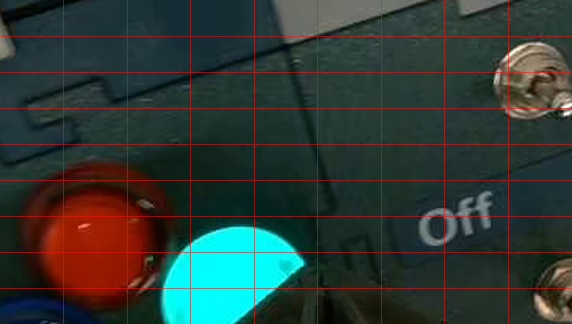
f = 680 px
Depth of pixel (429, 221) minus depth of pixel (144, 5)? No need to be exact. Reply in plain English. That's about 2 centimetres.
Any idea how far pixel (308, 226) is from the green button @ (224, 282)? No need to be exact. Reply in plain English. Approximately 2 centimetres.
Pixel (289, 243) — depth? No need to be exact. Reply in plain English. It's roughly 15 centimetres from the lens.
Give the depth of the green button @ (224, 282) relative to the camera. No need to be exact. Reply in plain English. 15 centimetres from the camera.
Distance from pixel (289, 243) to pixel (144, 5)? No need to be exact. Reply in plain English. My estimate is 6 centimetres.
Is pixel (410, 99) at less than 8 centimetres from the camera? no
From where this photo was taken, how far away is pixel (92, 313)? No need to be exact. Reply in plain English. 15 centimetres or so.
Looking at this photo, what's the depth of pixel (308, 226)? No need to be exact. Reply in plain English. The depth is 15 centimetres.
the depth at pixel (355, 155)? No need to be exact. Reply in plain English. That's 15 centimetres.
